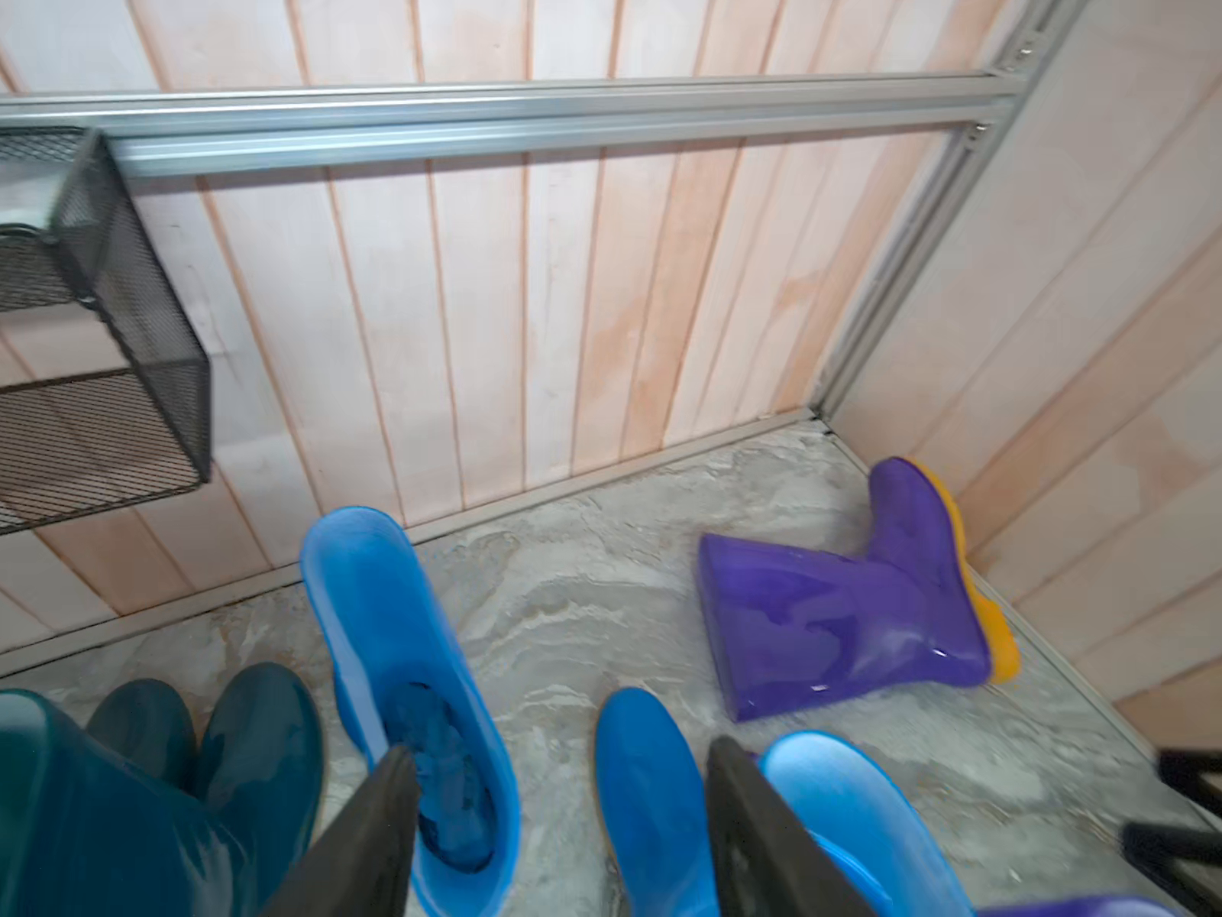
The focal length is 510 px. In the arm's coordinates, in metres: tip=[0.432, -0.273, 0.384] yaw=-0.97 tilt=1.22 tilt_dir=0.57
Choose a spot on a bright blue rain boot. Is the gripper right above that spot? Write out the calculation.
Bright blue rain boot: at (648, 778)
Going straight down, the gripper lands: below the picture
Offset right in the picture ≈ 0.089 m
Offset up in the picture ≈ 0.075 m
Picture right, in the arm's axes = (cos(yaw), sin(yaw)) = (cos(-0.97), sin(-0.97)) = (0.565, -0.825)
Picture up, in the arm's axes = (-sin(yaw), cos(yaw)) = (0.825, 0.565)
Move = offset right · picture right + offset up · picture up = 0.089 · (0.565, -0.825) + 0.075 · (0.825, 0.565) = (0.112, -0.031) m
Target = tip + move = (0.432, -0.273) + (0.112, -0.031) = (0.544, -0.304) m
Distance to move = √(0.112² + (-0.031)²) = 0.116 m
Lined up (within 0.02 m)? 0.116 ≥ 0.02, so no
